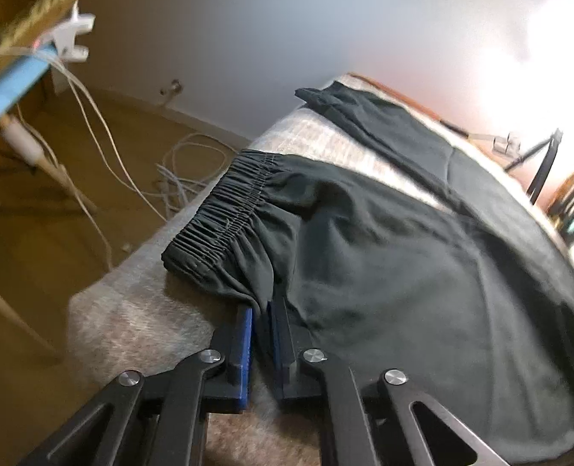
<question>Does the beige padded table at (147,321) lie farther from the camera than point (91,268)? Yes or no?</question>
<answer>no</answer>
